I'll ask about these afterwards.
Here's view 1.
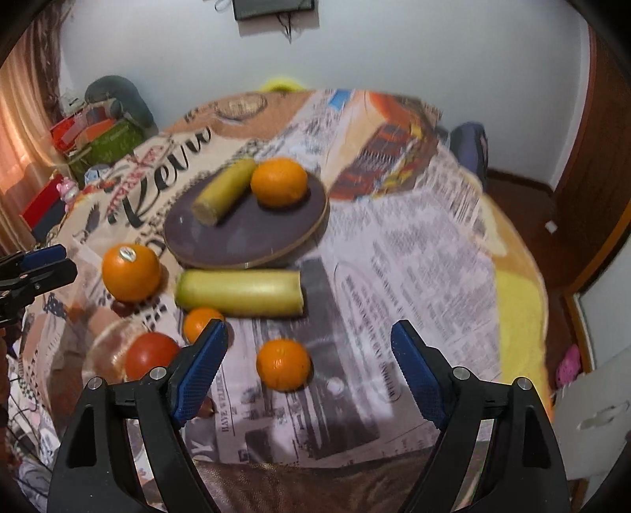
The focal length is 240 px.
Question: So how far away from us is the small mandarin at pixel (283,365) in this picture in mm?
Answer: Its depth is about 146 millimeters.

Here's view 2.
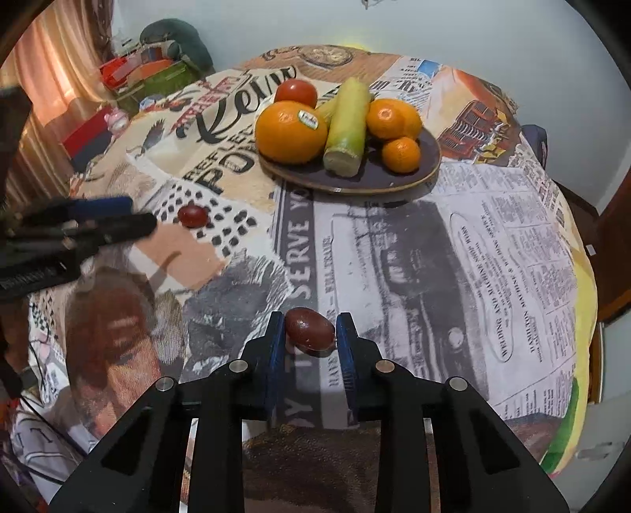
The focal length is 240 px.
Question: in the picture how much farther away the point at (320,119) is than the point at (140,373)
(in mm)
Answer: 80 millimeters, approximately.

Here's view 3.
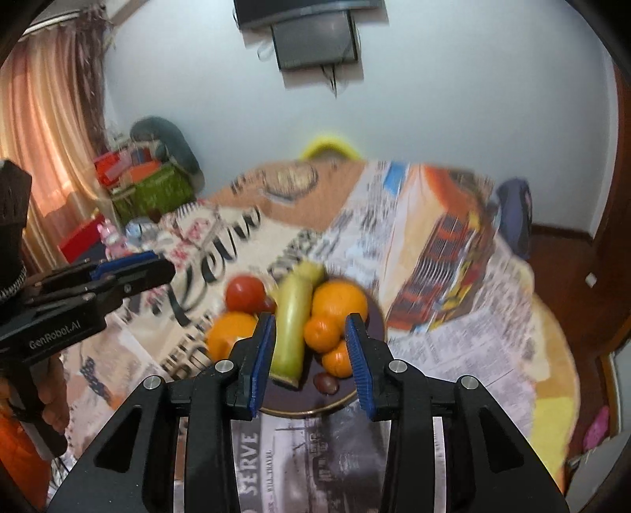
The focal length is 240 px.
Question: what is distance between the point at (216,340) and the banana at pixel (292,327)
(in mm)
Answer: That's roughly 75 millimeters.

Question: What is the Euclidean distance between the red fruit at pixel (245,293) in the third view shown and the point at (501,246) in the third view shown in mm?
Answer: They're about 421 millimeters apart.

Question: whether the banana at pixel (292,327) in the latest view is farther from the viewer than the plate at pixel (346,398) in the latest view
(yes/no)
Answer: Yes

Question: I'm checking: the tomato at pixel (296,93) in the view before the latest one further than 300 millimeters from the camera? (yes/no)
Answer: No

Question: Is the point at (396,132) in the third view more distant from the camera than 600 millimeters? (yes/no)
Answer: Yes

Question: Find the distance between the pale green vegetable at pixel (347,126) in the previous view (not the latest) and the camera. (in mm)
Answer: The camera is 187 millimeters from the pale green vegetable at pixel (347,126) in the previous view (not the latest).

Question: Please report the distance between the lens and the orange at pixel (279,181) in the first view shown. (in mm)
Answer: 249 millimeters.

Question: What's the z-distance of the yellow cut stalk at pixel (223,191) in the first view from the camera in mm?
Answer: About 261 millimeters from the camera.

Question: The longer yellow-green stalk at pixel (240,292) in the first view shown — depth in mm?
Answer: Its depth is about 181 millimeters.

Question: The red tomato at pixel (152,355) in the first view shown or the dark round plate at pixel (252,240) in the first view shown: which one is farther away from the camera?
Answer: My answer is the dark round plate.

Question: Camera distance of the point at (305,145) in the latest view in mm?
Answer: About 1248 millimeters from the camera.

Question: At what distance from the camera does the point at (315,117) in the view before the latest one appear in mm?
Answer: Estimated at 184 millimeters.

